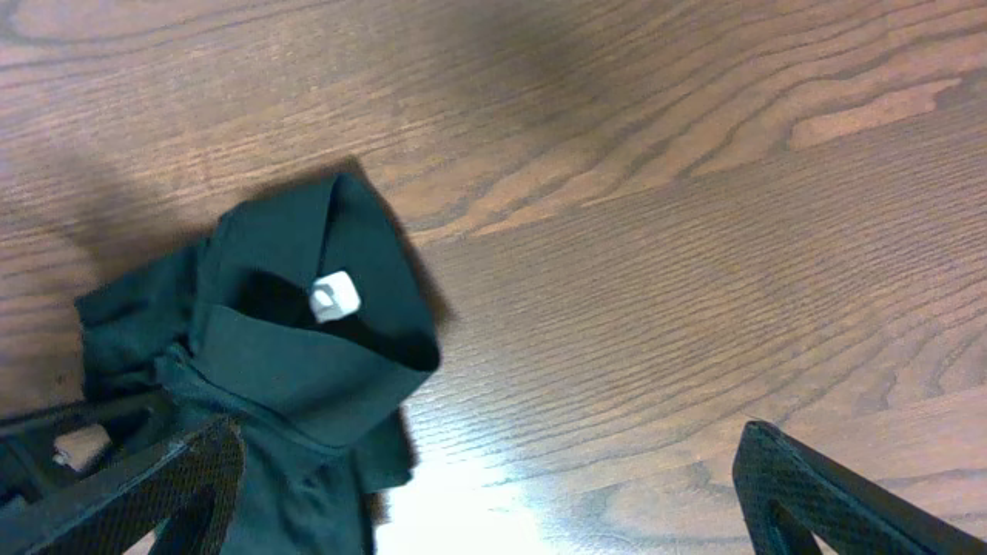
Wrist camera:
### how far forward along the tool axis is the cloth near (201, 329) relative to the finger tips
~182 millimeters

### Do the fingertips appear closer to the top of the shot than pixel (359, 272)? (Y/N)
N

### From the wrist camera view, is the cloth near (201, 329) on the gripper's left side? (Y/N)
Y

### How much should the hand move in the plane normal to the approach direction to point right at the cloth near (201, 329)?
left: 172 millimeters / down: 80 millimeters

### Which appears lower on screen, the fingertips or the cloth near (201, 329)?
the fingertips

